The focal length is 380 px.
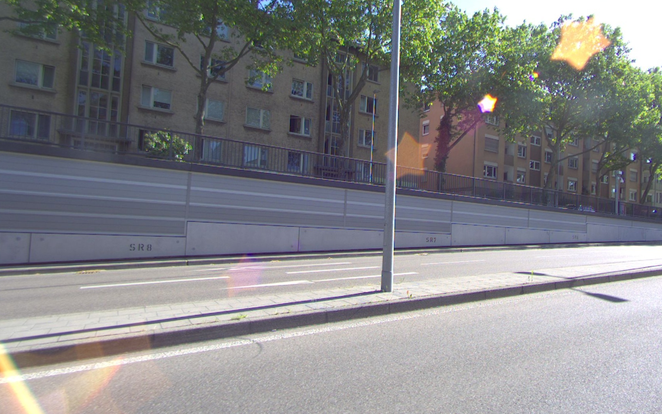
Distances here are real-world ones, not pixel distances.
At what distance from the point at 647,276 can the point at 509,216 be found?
40.4ft

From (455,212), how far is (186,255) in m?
12.5

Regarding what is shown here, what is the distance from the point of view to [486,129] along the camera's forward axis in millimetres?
39749

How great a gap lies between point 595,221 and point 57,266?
28646 mm

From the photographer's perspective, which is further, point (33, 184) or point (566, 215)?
point (566, 215)

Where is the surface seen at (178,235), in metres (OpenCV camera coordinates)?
(-4.93, 0.89, 12.65)

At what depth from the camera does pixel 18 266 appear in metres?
10.2

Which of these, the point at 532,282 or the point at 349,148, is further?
the point at 349,148

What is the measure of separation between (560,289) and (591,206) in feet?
74.4

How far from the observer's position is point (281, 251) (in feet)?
47.0

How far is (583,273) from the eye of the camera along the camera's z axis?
8.10m

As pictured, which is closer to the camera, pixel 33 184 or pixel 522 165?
pixel 33 184

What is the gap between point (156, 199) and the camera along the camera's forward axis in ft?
40.6

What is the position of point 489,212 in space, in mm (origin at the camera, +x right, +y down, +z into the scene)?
(8361, 303, 19916)

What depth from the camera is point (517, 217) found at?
20994 millimetres

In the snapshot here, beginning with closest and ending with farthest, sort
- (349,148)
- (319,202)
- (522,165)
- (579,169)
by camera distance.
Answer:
(319,202), (349,148), (522,165), (579,169)

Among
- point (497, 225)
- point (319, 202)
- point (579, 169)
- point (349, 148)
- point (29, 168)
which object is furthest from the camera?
point (579, 169)

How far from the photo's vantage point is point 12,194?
10.7 metres

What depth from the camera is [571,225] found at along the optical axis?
23605 millimetres

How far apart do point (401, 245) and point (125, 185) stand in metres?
10.9

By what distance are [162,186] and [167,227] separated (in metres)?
1.27

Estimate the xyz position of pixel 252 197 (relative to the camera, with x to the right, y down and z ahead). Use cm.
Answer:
(-281, -34, 1388)

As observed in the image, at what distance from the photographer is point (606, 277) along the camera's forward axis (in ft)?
27.1
